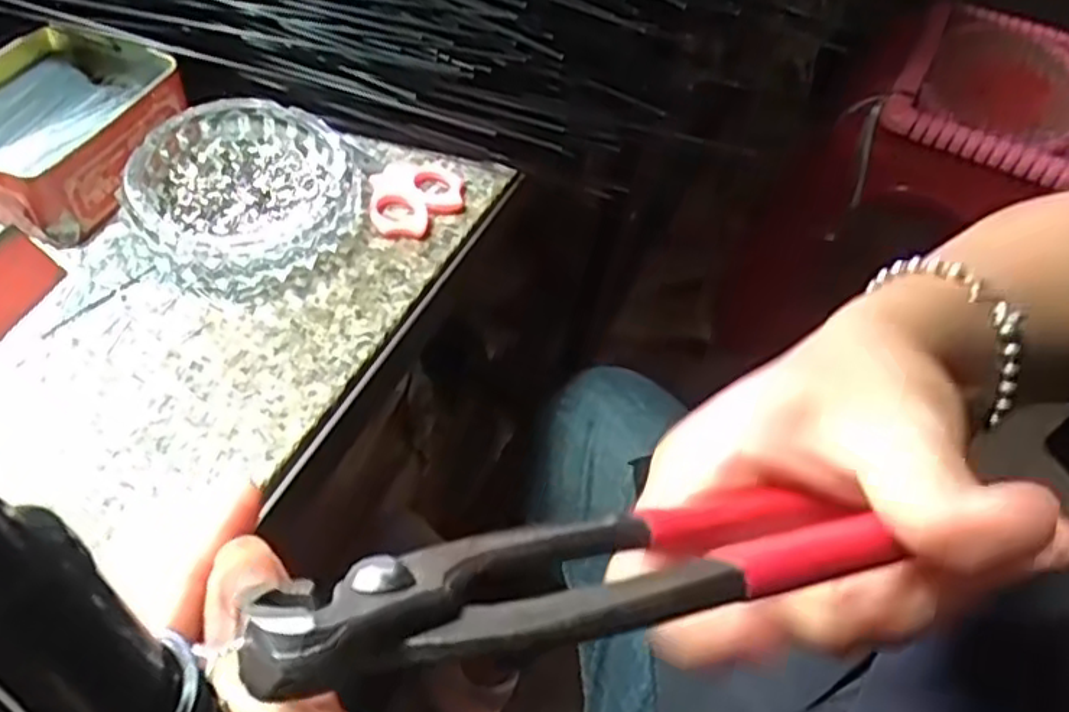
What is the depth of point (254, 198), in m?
0.420
